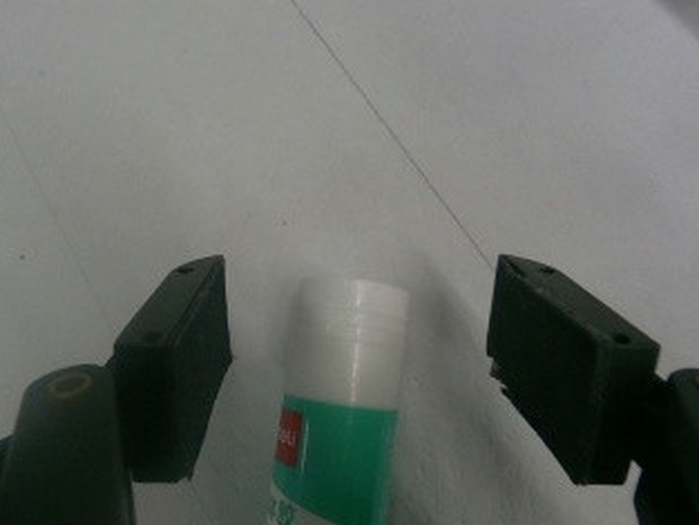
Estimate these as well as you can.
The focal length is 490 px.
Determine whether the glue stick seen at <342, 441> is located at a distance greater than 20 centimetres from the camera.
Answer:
No.
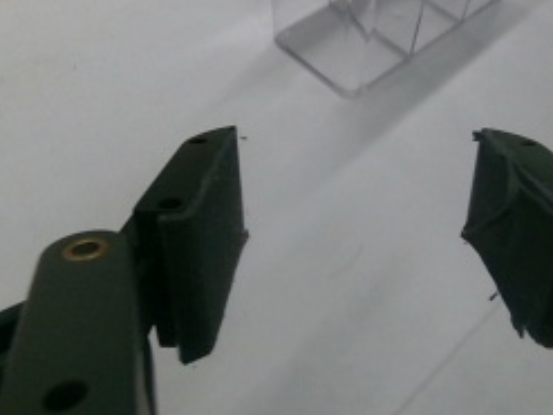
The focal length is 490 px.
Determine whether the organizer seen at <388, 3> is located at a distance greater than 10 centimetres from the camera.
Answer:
Yes.
